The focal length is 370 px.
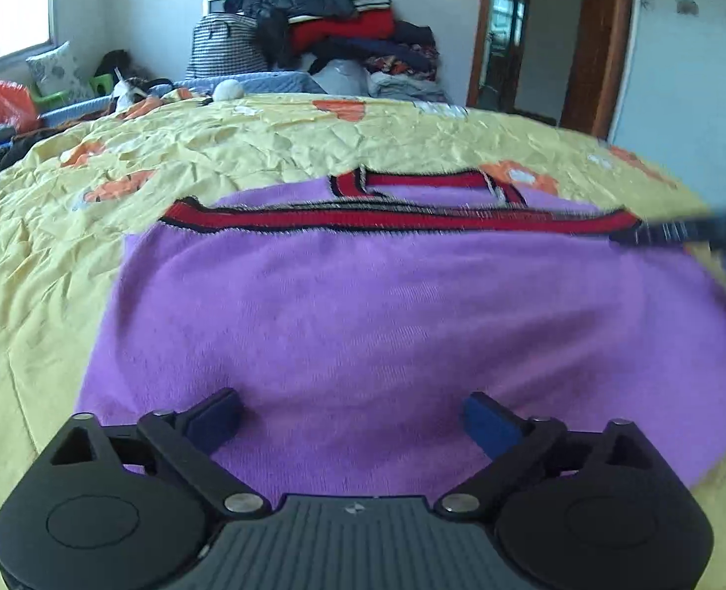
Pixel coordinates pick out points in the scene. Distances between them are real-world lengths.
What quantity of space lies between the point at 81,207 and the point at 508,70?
4.21 metres

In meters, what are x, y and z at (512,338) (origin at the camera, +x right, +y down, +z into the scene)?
(0.076, 0.022, 0.177)

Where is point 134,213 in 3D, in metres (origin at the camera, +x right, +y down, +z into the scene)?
(-0.188, -0.070, 0.259)

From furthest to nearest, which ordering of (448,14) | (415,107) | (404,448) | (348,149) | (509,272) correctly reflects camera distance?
(448,14), (415,107), (348,149), (509,272), (404,448)

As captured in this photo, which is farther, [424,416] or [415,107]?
[415,107]

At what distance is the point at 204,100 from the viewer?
2.044 feet

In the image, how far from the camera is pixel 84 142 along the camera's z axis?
40.5 centimetres

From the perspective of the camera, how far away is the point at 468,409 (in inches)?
5.11

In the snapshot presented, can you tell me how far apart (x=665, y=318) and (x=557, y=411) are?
0.459 ft

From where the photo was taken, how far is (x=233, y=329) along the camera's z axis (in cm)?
16.8

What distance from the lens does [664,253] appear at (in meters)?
0.26

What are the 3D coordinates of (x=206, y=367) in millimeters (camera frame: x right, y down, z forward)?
(-68, 31, 148)

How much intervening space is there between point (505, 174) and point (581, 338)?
24.0cm

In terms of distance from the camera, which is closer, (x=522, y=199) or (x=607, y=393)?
(x=607, y=393)

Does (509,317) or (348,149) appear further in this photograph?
(348,149)

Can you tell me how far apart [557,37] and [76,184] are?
4292 millimetres

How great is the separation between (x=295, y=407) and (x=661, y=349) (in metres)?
0.22

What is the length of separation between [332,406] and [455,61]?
8.086 feet

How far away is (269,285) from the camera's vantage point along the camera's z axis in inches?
7.67

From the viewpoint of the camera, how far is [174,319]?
0.17 meters

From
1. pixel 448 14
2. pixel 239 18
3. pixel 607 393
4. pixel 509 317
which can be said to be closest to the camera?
pixel 607 393

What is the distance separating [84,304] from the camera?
18.3 centimetres

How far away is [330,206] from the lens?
0.828ft
